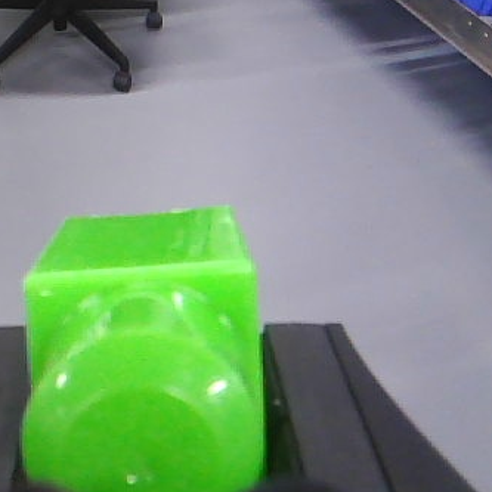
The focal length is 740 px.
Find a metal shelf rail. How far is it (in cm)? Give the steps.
Location: (457, 12)
Edge pixels: (457, 50), (483, 17)
Size in pixels = sqrt((483 - 457)^2 + (50 - 17)^2) = 42 px
Actual size: about 10.0 cm
Depth = focal length * actual size / size in pixels = 740 * 10.0 / 42 = 176.2 cm
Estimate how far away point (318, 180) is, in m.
1.85
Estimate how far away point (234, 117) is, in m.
2.05
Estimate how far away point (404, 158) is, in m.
1.92
